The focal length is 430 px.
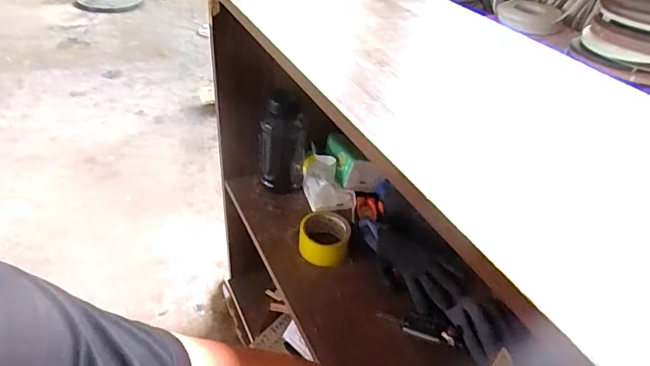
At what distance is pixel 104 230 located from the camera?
63.05 inches

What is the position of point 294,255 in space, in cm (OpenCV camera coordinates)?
(-5.8, 13.6, 79.8)

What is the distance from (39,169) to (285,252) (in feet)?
4.531

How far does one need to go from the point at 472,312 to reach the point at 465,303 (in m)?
0.020

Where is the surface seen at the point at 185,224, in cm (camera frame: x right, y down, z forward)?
(-51.5, 15.2, 157.5)

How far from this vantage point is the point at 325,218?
2.729 feet

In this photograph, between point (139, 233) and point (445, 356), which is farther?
point (139, 233)

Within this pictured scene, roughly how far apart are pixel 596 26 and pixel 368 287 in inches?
76.88

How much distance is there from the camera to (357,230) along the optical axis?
816 mm

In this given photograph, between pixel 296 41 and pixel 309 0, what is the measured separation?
108 millimetres

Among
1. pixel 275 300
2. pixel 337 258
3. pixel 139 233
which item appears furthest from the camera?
pixel 139 233

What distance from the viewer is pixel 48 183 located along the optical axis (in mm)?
1661

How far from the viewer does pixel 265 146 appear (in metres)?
0.868

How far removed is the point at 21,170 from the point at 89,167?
0.251 metres

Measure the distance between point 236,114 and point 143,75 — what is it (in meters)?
1.883

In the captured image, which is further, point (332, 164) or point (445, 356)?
point (332, 164)

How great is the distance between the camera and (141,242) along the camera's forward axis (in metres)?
1.542

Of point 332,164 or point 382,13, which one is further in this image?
point 332,164

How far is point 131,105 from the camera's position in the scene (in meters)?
2.056

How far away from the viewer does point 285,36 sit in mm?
883

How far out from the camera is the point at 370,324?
28.72 inches

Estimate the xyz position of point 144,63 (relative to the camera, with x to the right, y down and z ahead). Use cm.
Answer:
(-109.9, -72.4, 259.5)

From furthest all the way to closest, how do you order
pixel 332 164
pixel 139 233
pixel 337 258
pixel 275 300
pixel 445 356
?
pixel 139 233 → pixel 275 300 → pixel 332 164 → pixel 337 258 → pixel 445 356
